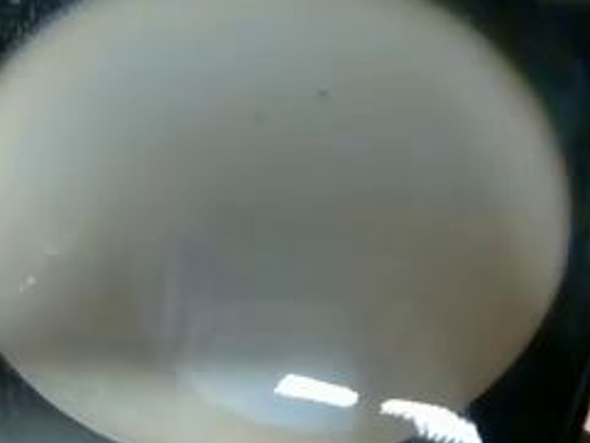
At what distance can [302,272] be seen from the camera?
0.076 m

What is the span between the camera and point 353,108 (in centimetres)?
6.9

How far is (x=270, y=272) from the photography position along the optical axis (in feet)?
0.250

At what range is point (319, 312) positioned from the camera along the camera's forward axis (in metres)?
0.078

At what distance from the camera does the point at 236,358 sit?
0.264 feet

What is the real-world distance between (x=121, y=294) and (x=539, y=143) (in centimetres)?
4.1

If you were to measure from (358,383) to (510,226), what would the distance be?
2.2 cm

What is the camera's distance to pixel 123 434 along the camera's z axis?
85 mm

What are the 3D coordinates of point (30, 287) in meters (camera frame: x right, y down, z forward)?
(-0.025, 0.006, 0.075)

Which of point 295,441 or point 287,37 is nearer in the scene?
point 287,37

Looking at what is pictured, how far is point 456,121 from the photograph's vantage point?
2.75 inches

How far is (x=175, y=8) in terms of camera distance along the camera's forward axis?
65 mm

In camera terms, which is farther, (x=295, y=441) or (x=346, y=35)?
(x=295, y=441)

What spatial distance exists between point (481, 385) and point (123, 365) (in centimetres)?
3.7

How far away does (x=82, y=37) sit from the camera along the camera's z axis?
6.5 centimetres

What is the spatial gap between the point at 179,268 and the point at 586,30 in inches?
1.63

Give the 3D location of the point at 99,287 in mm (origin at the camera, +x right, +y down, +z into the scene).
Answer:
(-19, 6, 76)

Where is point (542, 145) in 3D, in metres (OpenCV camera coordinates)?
(0.022, -0.007, 0.071)
